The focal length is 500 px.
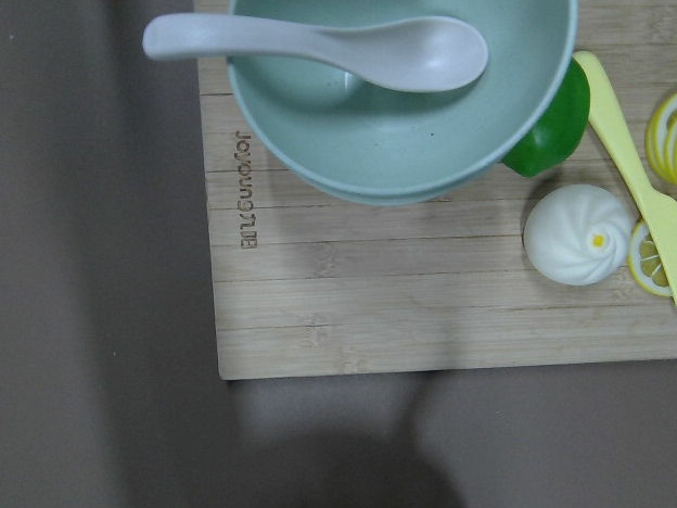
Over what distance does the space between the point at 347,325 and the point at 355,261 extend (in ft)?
0.14

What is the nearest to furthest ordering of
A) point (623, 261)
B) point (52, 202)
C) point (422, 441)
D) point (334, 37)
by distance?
point (334, 37) → point (623, 261) → point (52, 202) → point (422, 441)

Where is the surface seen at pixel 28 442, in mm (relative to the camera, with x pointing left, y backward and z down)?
(206, -332, 125)

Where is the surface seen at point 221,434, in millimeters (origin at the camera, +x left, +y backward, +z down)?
(77, -334, 120)

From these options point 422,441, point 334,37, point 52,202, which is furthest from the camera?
point 422,441

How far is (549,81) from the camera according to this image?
0.18m

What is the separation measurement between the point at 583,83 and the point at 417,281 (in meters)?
0.14

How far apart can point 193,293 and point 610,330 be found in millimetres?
270

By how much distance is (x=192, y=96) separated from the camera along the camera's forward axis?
1.004 ft

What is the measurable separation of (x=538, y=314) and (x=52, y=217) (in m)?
0.31

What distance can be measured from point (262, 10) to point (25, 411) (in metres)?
0.29

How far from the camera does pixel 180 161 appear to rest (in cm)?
31.1

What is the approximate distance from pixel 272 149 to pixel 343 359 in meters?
0.17

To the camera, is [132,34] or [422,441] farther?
[422,441]

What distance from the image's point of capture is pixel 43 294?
1.050 ft

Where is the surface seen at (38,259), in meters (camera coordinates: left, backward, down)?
(0.190, -0.317, 0.004)

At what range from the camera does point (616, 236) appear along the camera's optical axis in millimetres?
280

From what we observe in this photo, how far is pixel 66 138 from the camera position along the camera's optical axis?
12.15 inches

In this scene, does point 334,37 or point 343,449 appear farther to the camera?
point 343,449

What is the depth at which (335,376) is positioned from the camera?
1.083 feet

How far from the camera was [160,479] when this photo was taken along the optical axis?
1.106 ft

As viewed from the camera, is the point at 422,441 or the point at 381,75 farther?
the point at 422,441

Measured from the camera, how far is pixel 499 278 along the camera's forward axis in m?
0.32
